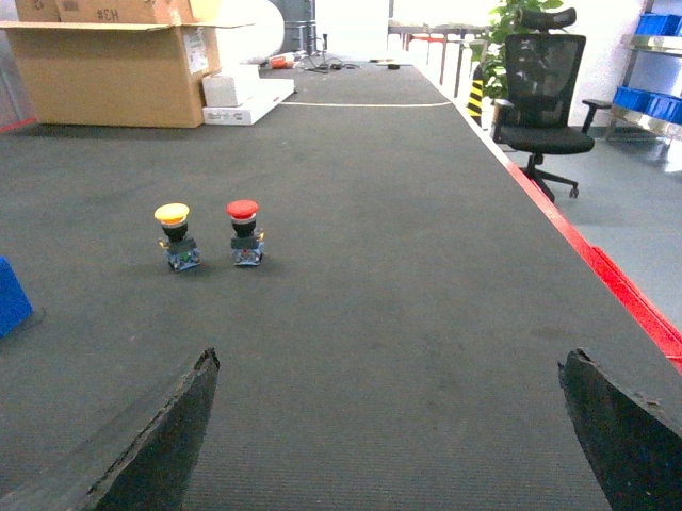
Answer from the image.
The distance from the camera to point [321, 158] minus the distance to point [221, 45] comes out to -326 mm.
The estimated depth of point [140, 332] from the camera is 438 mm.
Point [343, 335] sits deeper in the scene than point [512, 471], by 122 mm.
